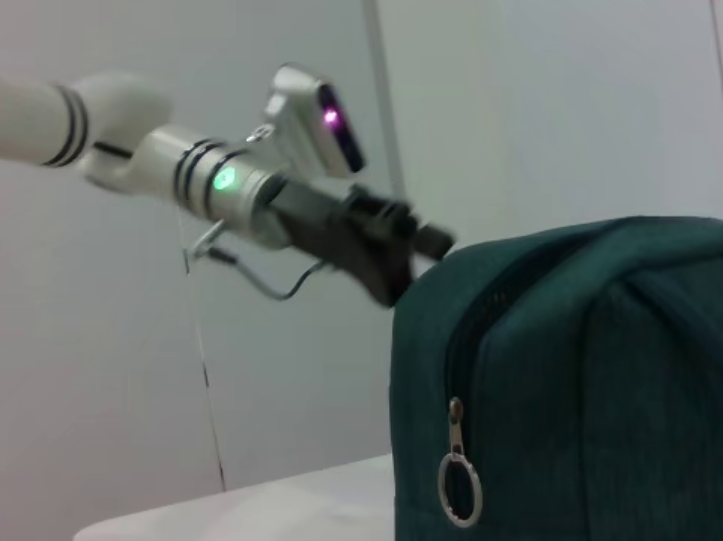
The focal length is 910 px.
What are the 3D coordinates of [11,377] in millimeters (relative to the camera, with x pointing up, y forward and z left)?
(-175, 1510, 570)

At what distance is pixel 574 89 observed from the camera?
947 mm

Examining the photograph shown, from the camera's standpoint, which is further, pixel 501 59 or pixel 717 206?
pixel 501 59

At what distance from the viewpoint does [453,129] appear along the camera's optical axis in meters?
1.264

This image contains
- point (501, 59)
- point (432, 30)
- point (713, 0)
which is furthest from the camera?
point (432, 30)

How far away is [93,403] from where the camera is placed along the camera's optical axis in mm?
1527

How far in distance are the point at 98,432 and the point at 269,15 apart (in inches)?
29.29

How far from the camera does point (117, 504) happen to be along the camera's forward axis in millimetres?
1542

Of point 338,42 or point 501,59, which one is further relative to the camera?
point 338,42

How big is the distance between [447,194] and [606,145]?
0.434 meters

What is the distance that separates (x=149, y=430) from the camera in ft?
5.053

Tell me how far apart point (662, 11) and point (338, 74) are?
2.546 feet

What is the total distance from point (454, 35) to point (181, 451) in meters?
0.825

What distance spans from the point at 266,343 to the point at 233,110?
15.51 inches

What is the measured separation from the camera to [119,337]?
1.524m

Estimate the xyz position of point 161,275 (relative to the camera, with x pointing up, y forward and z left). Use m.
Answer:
(-0.009, 1.523, 0.332)

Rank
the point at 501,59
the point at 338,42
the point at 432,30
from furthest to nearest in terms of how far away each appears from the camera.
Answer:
the point at 338,42, the point at 432,30, the point at 501,59

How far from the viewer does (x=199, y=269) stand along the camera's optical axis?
5.017 feet

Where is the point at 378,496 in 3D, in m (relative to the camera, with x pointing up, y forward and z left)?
(-0.180, 0.729, -0.013)

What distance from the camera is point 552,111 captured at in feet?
3.264

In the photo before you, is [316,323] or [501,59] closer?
[501,59]

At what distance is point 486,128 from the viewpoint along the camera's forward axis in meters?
1.158

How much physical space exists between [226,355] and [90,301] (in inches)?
9.35
